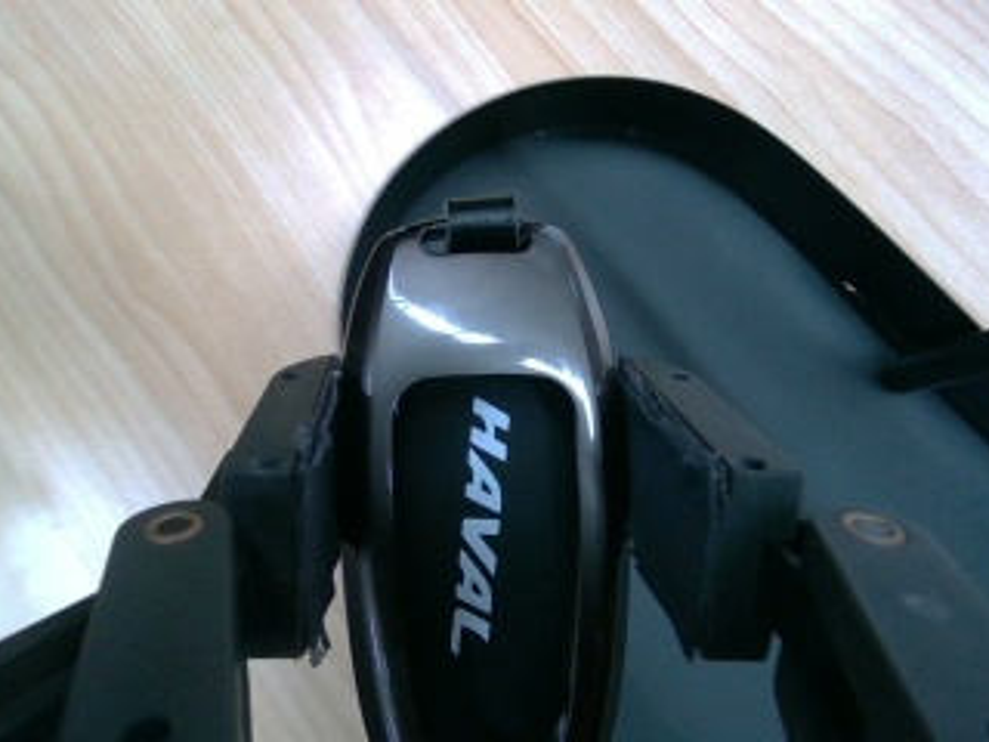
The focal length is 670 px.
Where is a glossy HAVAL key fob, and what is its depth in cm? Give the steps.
Pixel: (483, 530)
Edge pixels: (353, 468), (604, 468)
Size in the image = 604 - 353 = 251 px
Real size ≈ 3.0 cm
Distance = focal length × real size / size in the image = 670 × 3.0 / 251 = 8.0 cm
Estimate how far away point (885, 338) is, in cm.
21.1
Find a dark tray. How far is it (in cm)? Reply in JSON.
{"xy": [761, 292], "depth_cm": 22.0}
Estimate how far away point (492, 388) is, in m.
0.08
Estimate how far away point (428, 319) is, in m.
0.08
